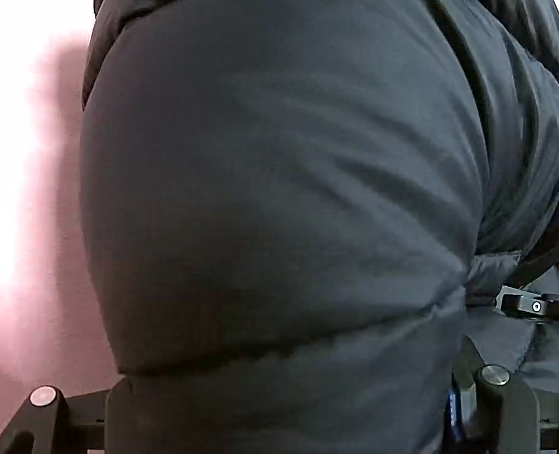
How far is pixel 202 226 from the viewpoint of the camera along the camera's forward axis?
5.4 cm

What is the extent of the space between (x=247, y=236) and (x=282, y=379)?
2.2cm

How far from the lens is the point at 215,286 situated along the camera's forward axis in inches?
2.14

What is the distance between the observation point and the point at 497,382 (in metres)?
0.07

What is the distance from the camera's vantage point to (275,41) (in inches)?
2.19

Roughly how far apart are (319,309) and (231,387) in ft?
0.06

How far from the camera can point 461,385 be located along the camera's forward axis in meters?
0.08

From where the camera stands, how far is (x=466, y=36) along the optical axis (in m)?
0.07

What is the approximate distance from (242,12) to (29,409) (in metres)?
0.10

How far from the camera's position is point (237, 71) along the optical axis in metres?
0.06

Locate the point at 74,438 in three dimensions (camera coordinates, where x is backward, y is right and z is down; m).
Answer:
(-0.073, -0.051, 0.052)

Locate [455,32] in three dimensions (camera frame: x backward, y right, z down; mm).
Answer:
(-70, 38, -43)

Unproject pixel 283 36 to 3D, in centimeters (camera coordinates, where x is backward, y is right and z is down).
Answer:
(-5.6, 0.0, -3.0)

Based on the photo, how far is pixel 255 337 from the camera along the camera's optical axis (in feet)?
0.18

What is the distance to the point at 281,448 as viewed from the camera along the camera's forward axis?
58mm

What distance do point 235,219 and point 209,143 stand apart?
0.040 feet
